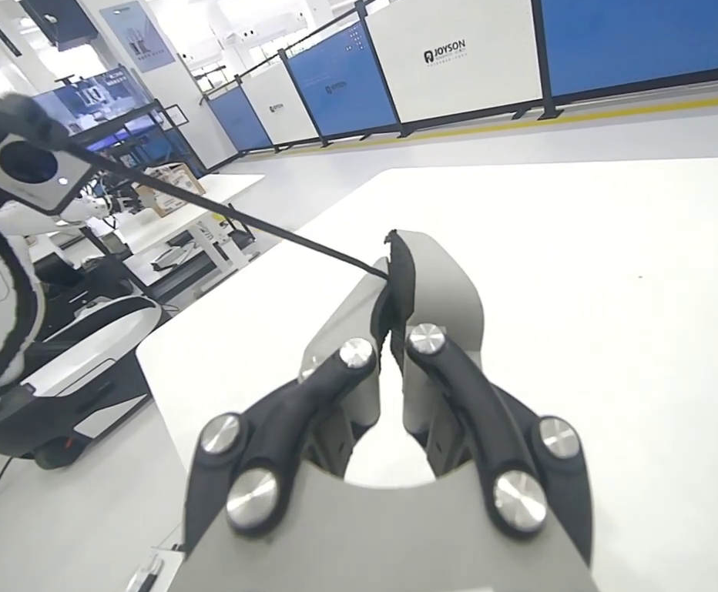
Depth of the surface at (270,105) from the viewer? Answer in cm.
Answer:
421.5 centimeters
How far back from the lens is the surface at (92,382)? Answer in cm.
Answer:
158.8 centimeters
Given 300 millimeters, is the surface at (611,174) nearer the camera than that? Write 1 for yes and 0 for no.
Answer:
0
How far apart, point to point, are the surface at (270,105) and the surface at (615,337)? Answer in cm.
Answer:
481.4 centimeters
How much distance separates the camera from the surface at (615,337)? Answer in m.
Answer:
0.249 meters
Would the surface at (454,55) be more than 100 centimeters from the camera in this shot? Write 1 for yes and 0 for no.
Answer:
1
